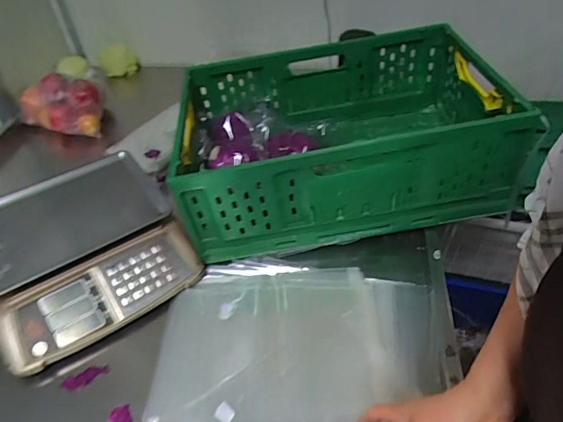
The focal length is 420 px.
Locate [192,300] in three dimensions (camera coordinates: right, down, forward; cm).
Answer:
(-15.8, 15.9, 74.0)

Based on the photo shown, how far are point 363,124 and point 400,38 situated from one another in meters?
0.22

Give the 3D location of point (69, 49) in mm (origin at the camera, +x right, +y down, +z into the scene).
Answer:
(-673, -510, 1319)

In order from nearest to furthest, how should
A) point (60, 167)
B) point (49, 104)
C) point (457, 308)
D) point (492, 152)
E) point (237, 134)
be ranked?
point (492, 152) → point (237, 134) → point (49, 104) → point (60, 167) → point (457, 308)

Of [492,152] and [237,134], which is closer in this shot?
[492,152]

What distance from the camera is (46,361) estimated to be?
0.65 meters

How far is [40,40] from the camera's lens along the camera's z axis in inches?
49.01

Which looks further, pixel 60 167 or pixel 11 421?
pixel 60 167

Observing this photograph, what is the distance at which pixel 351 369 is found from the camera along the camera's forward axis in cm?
64.2

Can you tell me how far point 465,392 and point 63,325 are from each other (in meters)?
0.59

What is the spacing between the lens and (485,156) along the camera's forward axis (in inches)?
27.67

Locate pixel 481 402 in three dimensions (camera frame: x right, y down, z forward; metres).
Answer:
(0.186, 0.177, 0.392)

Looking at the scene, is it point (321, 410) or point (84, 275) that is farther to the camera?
point (84, 275)

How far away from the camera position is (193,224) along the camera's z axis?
74.4 cm

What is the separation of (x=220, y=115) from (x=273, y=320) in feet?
1.75

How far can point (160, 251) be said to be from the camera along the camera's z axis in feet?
2.47

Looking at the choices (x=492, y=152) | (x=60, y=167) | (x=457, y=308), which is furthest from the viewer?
(x=457, y=308)

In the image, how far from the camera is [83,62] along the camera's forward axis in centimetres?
127.0

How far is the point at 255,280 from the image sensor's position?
2.517 feet

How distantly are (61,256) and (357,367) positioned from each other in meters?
0.60

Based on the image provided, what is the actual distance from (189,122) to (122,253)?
29.9cm

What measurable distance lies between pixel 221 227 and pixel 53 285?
293 millimetres

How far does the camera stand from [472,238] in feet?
3.91
